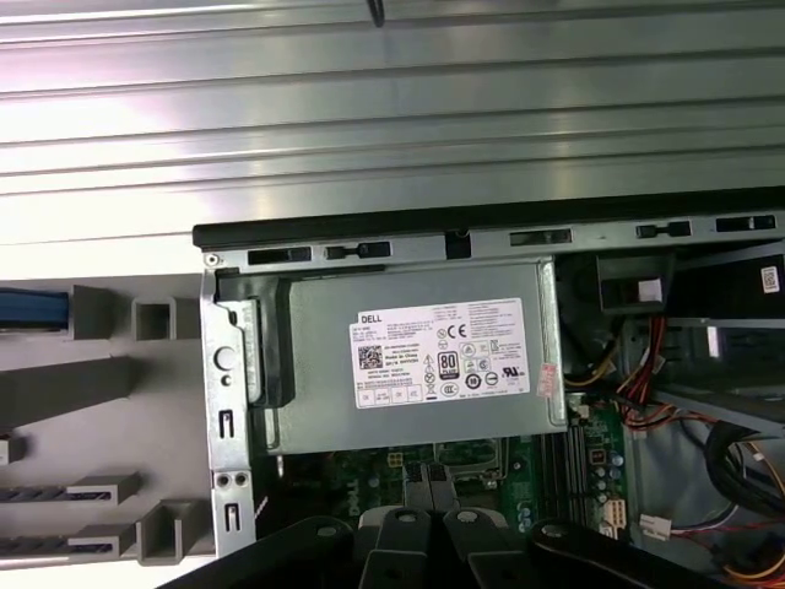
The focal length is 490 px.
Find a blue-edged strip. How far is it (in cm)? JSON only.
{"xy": [26, 309], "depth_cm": 29.1}
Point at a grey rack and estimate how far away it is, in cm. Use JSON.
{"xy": [111, 381], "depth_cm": 33.8}
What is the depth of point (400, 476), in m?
0.345
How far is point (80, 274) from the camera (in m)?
0.370
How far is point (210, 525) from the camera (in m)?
0.361
